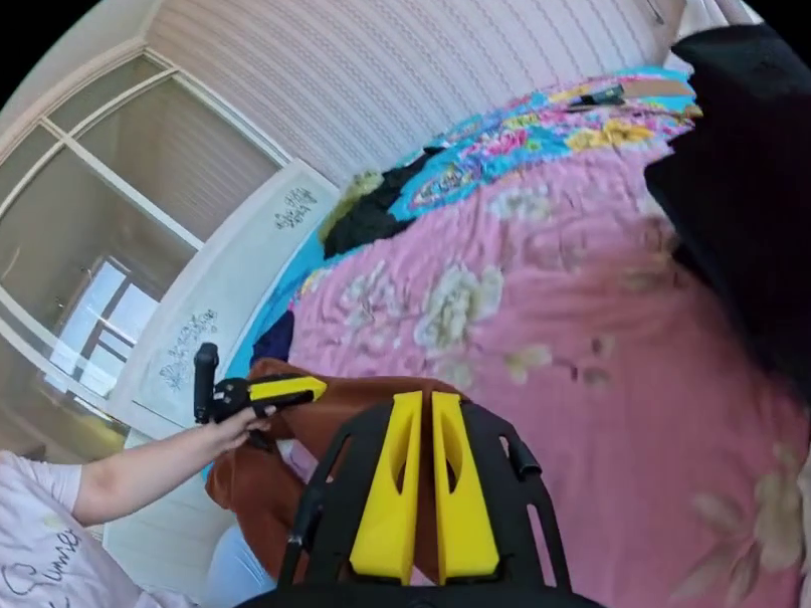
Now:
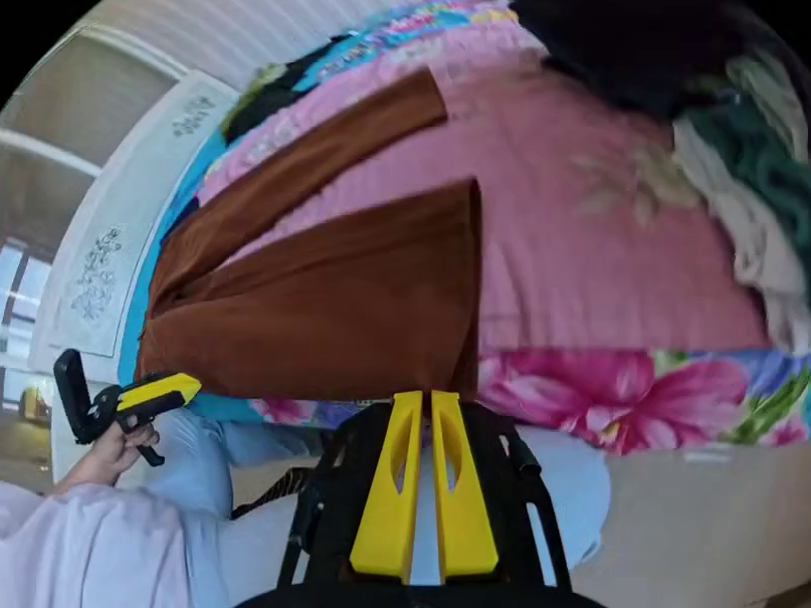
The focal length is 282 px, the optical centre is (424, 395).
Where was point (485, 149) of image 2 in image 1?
[605, 459]
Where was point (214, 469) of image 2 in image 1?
hidden
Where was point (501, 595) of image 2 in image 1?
on the gripper
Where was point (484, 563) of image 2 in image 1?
on the gripper
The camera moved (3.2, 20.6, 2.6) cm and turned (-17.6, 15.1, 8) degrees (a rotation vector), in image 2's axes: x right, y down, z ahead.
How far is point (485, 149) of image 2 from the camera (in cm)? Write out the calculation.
Same point in image 1: (605, 459)
Lens distortion: too large to triangulate
Estimated depth ≈ 20.9 cm
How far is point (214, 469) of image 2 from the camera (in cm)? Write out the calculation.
Same point in image 1: hidden, so can't triangulate
Estimated depth ≈ 45.6 cm
